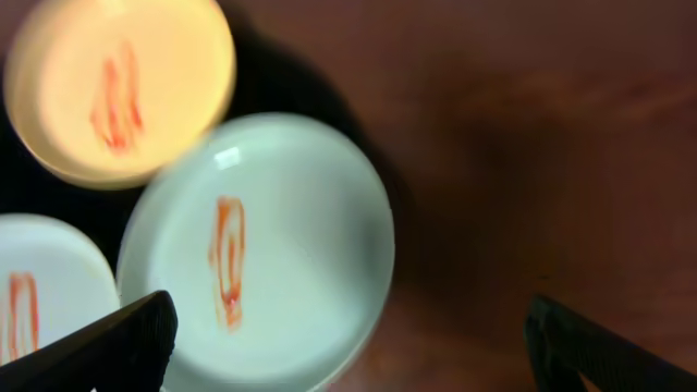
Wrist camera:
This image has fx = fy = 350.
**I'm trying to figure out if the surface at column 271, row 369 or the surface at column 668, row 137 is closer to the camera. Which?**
surface at column 271, row 369

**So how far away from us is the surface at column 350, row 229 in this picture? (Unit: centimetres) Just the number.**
23.3

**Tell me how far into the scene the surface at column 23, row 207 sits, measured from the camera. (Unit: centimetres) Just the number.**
27.7

